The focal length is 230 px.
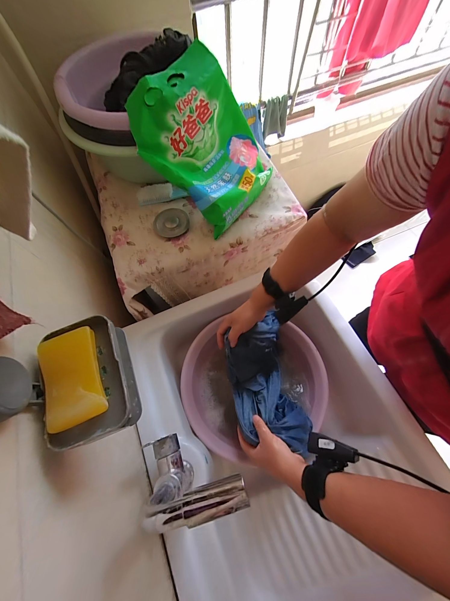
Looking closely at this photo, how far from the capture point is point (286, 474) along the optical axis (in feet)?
1.21

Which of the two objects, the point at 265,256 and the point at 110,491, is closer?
the point at 110,491

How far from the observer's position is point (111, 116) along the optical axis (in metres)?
0.45

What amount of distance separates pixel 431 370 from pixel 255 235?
0.40 m

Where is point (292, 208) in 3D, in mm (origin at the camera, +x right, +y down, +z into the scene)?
(160, -219, 551)

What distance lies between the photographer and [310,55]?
31.51 inches

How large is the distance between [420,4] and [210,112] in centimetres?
95.0

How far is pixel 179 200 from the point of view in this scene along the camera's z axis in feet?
1.87

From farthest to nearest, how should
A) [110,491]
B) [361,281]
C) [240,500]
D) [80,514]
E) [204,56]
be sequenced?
[361,281] → [204,56] → [110,491] → [80,514] → [240,500]

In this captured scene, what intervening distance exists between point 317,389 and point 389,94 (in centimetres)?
144.6

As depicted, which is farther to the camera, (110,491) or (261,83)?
(261,83)

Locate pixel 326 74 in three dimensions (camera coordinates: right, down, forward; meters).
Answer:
(0.394, -0.880, 0.900)

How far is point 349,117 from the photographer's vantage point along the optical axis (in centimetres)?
114.5

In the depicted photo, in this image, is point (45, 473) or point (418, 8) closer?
point (45, 473)

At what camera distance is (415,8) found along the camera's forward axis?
30.38 inches

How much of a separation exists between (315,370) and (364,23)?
3.682ft

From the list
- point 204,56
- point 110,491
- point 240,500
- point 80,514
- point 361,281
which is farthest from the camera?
point 361,281

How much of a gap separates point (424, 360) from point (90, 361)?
48.9cm

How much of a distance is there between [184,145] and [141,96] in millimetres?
104

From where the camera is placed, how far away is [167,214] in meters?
0.54

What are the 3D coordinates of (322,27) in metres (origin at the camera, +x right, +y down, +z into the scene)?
(0.318, -0.893, 0.755)

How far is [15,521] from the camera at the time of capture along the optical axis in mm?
197

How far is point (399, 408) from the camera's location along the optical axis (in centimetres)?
46.1
